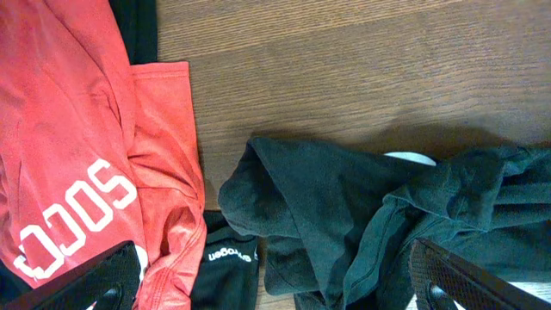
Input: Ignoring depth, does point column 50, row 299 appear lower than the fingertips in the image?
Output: Yes.
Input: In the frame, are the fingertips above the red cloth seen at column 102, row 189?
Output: No.
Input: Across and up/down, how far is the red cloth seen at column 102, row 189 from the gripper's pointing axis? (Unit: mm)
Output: It's 172 millimetres to the left and 79 millimetres down.
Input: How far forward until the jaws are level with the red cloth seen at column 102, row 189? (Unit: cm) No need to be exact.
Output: 16 centimetres forward.
